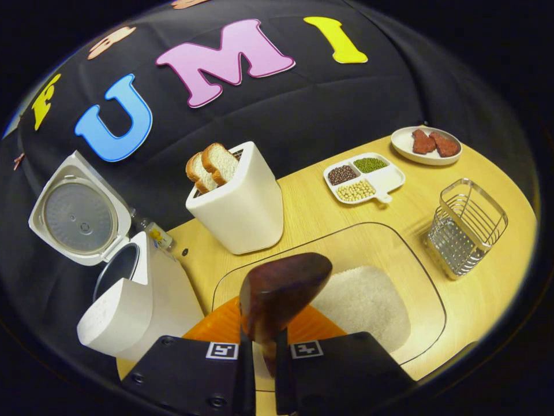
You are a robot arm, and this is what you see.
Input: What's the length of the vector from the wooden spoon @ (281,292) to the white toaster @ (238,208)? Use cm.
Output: About 22.7 cm, straight-line.
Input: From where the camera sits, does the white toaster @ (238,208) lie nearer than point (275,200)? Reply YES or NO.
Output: YES.
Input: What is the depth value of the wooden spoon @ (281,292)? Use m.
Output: I'd estimate 0.059 m.
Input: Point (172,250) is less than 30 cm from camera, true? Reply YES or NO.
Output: NO.
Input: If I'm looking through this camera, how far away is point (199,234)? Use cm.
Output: Point (199,234) sits about 48.8 cm away.
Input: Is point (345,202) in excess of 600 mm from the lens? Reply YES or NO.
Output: NO.
